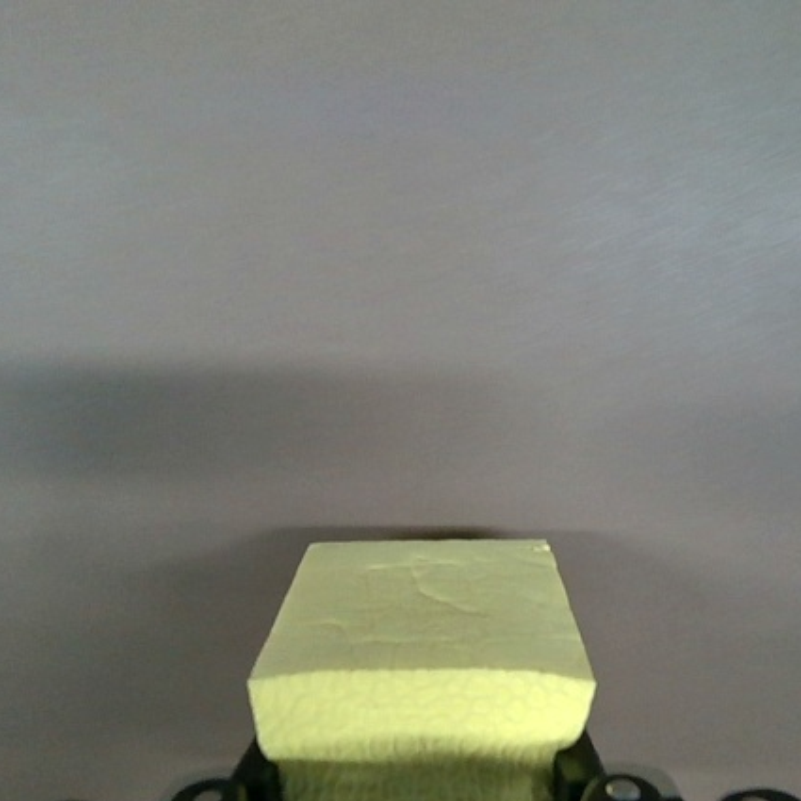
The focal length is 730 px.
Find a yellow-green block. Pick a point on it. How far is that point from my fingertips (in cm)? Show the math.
Where the fingertips would meet: pixel (427, 720), depth ≈ 16.4 cm
Yellow-green block: pixel (423, 677), depth ≈ 11.8 cm
Forward = object depth - fingertip depth = 11.8 - 16.4 = -4.6 cm
Right of the fingertips ≈ 0.2 cm
Down from the fingertips ≈ -2.4 cm
Distance = sqrt(forward^2 + right^2 + down^2) = sqrt((-4.6)^2 + 0.2^2 + (-2.4)^2) = 5.2 cm
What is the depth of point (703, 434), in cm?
20.5
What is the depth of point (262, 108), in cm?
18.6
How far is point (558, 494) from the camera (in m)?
0.207
